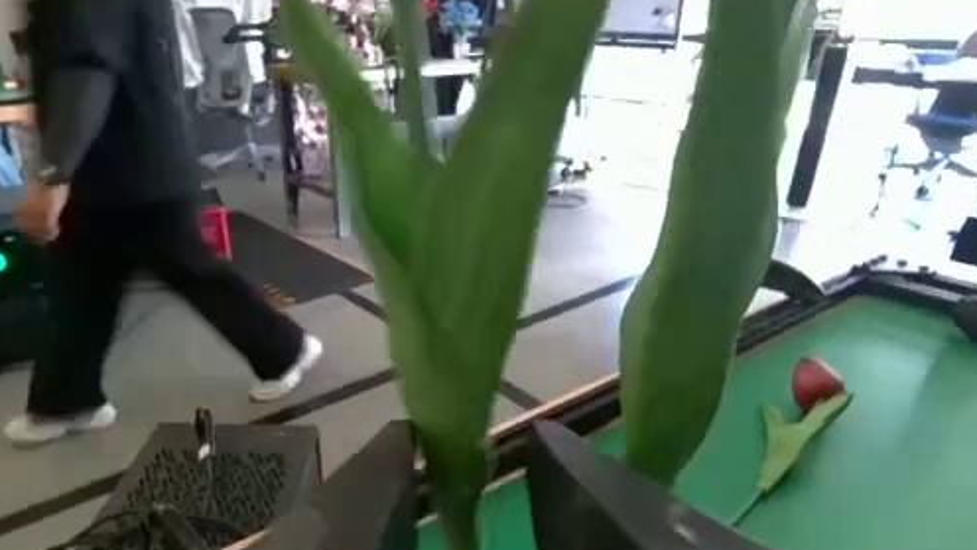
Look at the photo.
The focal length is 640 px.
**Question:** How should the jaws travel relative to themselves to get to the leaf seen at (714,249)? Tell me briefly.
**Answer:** Should be 32 mm right, 37 mm up and 8 mm back.

